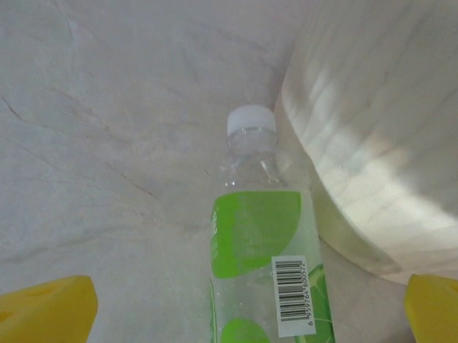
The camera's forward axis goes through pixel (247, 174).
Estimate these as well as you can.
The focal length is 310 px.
What translation, in mm, carries the fingertip point onto the green-labelled bottle? Express it along the camera axes: x right, y up, z forward. Answer: [7, -11, 47]
